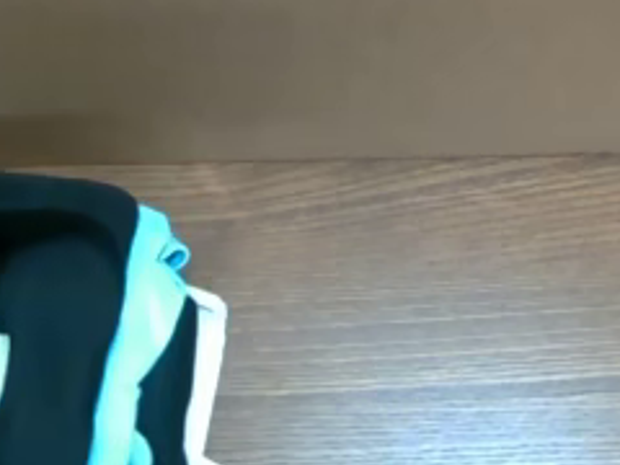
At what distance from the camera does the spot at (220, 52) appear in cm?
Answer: Approximately 45.9 centimetres
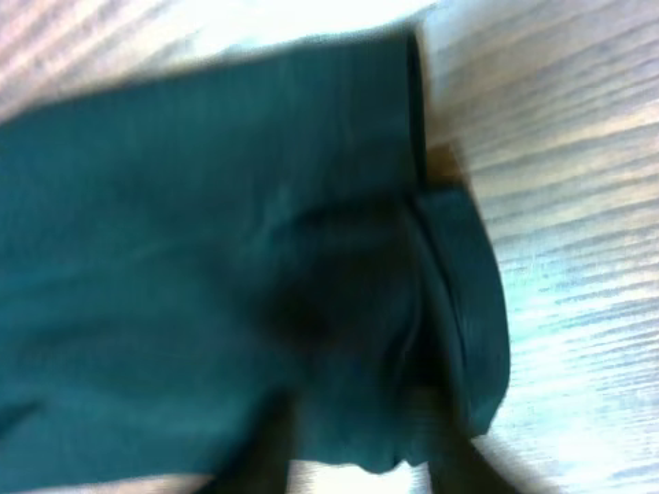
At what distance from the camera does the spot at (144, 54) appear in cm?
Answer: Approximately 15.8 centimetres
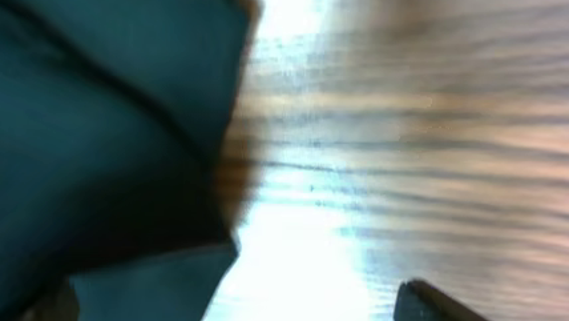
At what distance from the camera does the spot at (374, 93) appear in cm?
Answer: Approximately 12.3 centimetres
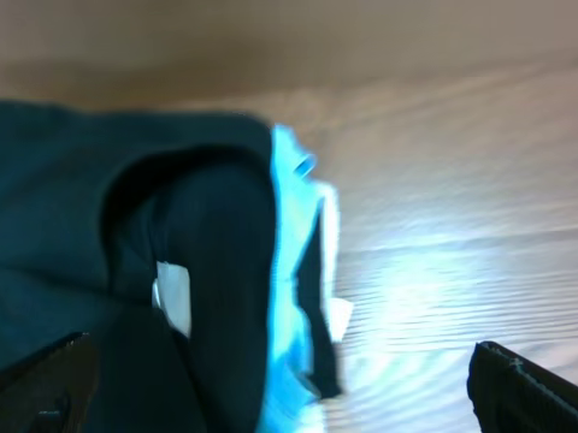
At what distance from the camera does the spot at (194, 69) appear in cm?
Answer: Approximately 32.7 centimetres
